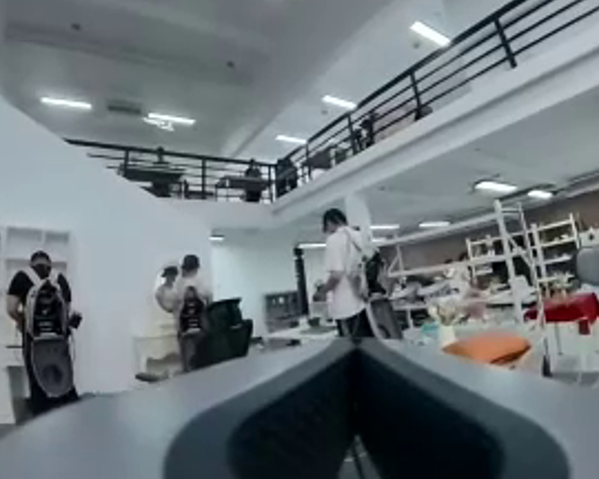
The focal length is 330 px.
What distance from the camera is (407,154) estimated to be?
12.637ft

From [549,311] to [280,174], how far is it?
5.772 meters

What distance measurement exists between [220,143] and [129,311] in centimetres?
734.3

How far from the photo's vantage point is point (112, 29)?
553.5 centimetres

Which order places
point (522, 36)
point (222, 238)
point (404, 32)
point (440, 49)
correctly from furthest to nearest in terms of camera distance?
point (222, 238) > point (404, 32) > point (440, 49) > point (522, 36)

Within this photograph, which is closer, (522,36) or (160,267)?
(522,36)

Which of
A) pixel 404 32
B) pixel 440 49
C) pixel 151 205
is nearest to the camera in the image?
pixel 440 49

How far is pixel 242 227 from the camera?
260.55 inches

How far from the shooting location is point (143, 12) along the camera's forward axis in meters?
5.232

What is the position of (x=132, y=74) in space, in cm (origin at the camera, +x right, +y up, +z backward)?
(-396.8, 359.7, -684.0)

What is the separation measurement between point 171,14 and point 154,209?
13.086ft

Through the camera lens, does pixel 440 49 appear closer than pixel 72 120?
Yes

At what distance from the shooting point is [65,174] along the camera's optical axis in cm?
364.8

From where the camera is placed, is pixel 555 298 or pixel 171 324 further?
pixel 171 324

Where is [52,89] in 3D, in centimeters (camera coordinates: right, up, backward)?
(-614.9, 329.9, -686.6)

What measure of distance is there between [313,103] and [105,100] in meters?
5.396

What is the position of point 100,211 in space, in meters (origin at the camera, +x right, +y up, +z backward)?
(-2.397, 0.263, -3.860)

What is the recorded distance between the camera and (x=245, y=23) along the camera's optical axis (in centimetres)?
579.1

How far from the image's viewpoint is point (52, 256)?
3420 millimetres

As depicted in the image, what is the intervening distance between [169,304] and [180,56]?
5.453 m

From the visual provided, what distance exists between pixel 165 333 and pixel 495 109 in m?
4.320

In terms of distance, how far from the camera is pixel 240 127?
28.422ft

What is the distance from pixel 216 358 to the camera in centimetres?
191.7
